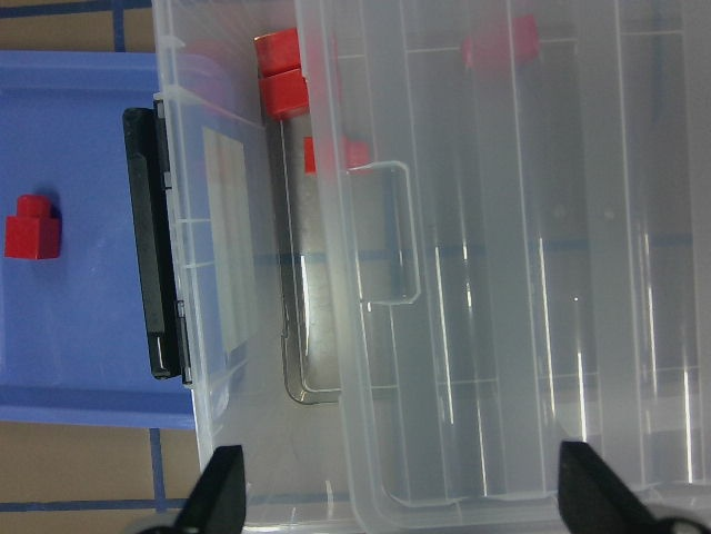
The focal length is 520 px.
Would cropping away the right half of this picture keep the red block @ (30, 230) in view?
yes
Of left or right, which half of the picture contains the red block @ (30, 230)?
left
